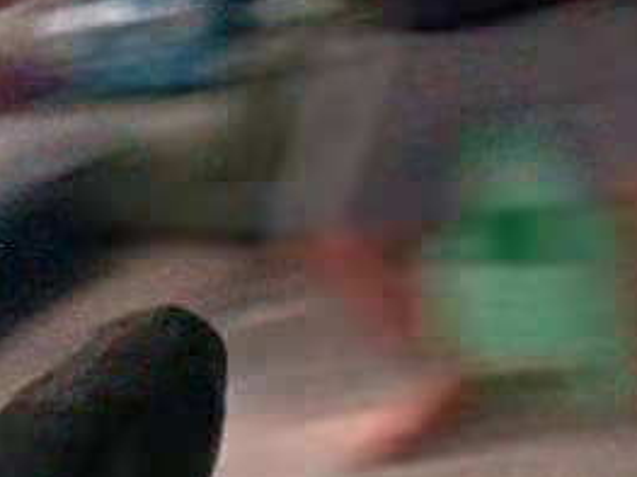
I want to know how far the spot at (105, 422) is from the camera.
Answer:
8.0 centimetres or so.
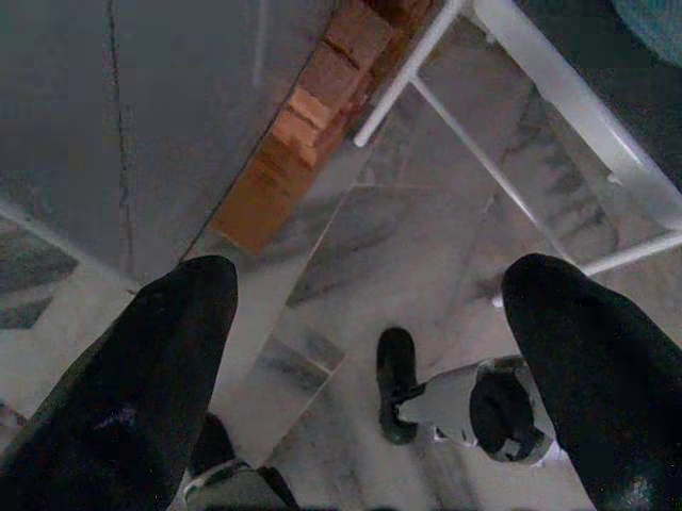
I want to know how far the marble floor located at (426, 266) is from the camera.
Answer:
77.0 centimetres or so.
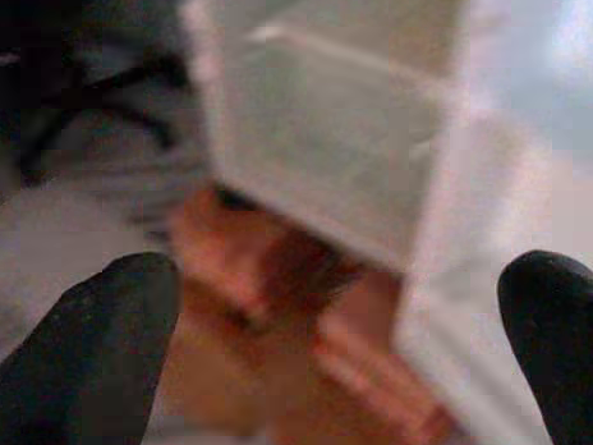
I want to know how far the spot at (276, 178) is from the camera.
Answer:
88.8 centimetres or so.
